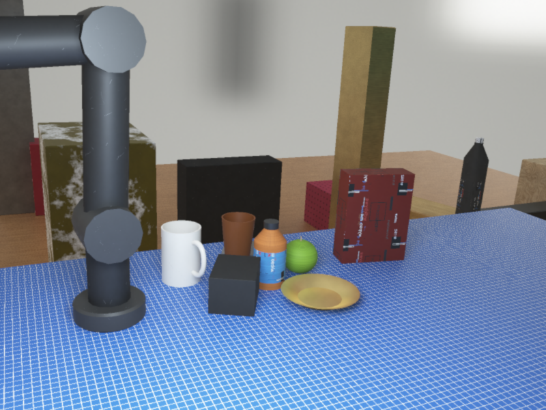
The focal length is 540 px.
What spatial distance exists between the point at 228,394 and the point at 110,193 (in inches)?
13.99

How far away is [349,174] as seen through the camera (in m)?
1.152

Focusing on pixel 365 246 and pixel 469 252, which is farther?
pixel 469 252

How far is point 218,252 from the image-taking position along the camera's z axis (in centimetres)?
123.6

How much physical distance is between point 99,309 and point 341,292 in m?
0.454

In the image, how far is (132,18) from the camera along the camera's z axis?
77.0cm

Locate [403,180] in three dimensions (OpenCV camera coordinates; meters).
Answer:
(0.287, -0.055, 1.182)

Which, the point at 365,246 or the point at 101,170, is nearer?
the point at 101,170

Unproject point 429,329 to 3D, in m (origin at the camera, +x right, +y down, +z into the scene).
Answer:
(0.276, 0.220, 0.947)

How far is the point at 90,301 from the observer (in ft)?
2.963

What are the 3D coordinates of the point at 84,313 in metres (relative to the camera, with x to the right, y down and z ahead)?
(-0.307, 0.178, 0.876)

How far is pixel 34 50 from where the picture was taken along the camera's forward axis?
0.733 meters

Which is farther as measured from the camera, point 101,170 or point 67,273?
point 67,273

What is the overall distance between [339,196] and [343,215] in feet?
0.157

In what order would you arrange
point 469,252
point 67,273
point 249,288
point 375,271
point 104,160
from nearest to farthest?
point 104,160, point 249,288, point 67,273, point 375,271, point 469,252

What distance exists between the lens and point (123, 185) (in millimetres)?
853

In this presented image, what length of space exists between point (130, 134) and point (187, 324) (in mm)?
1462

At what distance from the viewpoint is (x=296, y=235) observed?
4.494ft

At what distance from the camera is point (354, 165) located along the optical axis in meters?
2.597

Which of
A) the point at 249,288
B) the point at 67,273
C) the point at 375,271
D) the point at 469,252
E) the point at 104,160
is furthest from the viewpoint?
the point at 469,252

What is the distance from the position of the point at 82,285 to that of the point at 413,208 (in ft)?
4.755

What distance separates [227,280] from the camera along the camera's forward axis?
94.0 cm

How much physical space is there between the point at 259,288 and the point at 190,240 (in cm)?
16.8
